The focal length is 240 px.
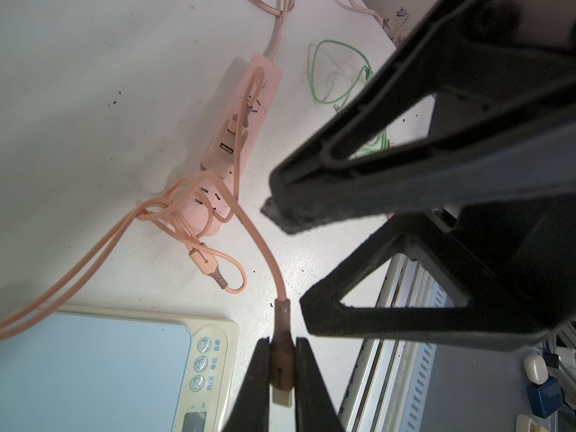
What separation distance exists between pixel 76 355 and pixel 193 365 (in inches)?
3.34

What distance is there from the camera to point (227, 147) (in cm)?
25.9

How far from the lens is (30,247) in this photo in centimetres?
19.4

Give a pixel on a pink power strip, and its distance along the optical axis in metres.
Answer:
(248, 143), 0.280 metres

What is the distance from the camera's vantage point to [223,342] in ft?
0.765

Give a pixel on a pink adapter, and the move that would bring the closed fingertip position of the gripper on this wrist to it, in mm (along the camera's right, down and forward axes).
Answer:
(221, 149), offset (-70, -116, 162)

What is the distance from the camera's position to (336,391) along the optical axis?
0.305 metres

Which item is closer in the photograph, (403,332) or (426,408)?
(403,332)

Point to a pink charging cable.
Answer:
(254, 232)

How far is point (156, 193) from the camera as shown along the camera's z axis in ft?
0.808

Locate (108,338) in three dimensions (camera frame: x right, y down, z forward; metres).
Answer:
(-0.136, 0.087, 0.183)

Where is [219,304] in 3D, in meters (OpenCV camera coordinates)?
(-0.073, 0.087, 0.257)

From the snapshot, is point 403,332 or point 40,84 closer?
point 403,332

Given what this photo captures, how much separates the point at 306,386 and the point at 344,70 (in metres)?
0.477

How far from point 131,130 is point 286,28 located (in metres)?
0.288

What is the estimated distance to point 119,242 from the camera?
224 mm

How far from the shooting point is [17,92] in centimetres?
20.8

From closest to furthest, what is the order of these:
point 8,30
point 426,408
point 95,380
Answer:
1. point 95,380
2. point 8,30
3. point 426,408

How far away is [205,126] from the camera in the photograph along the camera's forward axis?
28.6 centimetres

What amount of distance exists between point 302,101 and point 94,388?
0.379 meters
